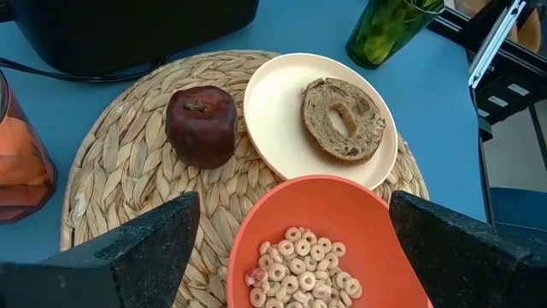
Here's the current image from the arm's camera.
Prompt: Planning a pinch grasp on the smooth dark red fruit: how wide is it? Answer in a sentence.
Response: I'd put it at 0.053 metres.

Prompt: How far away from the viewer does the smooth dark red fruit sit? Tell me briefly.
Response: Roughly 0.208 metres from the viewpoint.

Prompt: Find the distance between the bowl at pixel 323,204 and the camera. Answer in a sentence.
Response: That's 0.235 metres.

